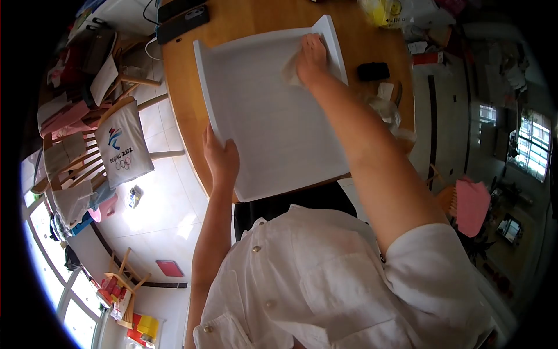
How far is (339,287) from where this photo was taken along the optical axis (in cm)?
14.7

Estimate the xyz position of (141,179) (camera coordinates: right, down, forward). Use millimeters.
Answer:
(-1416, 12, 1224)

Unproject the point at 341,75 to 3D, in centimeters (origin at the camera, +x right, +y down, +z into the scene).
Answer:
(10.1, -21.4, 31.9)

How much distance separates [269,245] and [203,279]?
5.92 inches

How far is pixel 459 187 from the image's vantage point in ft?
4.242

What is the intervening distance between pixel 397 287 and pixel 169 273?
103.94 inches

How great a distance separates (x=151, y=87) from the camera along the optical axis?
2.999ft

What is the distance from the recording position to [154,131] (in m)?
1.047

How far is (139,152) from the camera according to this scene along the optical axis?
0.642m

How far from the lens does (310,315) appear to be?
0.152 meters

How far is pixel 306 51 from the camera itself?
324mm

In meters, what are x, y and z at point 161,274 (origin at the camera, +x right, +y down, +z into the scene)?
(-1.840, 1.343, 1.705)

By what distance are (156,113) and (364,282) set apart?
1.537 m

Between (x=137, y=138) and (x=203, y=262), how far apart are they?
31.11 inches

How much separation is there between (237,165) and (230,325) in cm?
26.9

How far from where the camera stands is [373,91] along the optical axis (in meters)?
0.465

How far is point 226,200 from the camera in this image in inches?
12.37
